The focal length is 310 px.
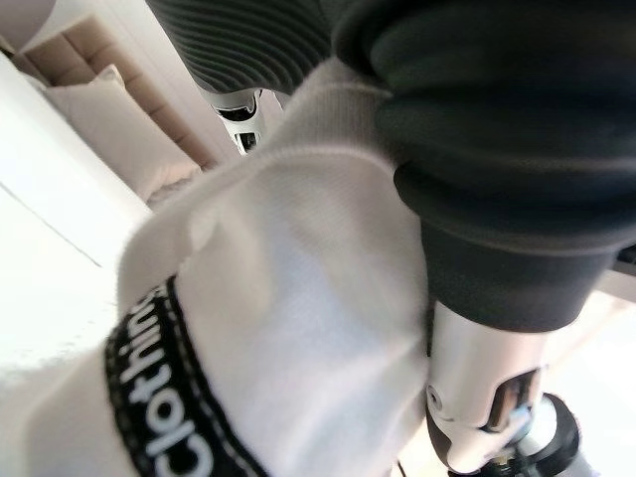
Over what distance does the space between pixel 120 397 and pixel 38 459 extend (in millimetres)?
17

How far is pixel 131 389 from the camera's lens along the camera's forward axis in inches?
2.50

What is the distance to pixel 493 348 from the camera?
7.1 cm

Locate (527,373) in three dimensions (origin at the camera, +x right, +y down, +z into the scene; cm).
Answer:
(4.8, 2.8, 7.3)

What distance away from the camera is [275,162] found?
0.07 metres

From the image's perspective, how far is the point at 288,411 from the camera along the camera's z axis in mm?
72

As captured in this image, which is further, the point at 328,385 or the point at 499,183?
the point at 328,385

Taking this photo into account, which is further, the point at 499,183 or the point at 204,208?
the point at 204,208

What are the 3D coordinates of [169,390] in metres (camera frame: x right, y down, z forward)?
(-0.032, 0.028, 0.064)

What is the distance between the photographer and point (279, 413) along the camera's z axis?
7.1cm

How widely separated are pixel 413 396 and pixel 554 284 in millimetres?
46

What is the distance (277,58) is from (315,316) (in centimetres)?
6.2

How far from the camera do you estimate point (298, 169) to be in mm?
71

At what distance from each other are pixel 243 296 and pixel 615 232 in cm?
7.2

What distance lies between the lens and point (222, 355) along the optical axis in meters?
0.07

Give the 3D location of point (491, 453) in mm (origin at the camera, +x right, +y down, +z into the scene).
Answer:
(47, 56, 87)

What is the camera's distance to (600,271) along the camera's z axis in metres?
0.07

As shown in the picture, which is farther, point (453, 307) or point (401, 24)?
point (453, 307)

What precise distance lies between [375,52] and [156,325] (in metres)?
0.07

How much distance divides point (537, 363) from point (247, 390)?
6.9cm

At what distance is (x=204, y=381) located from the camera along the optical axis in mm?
66
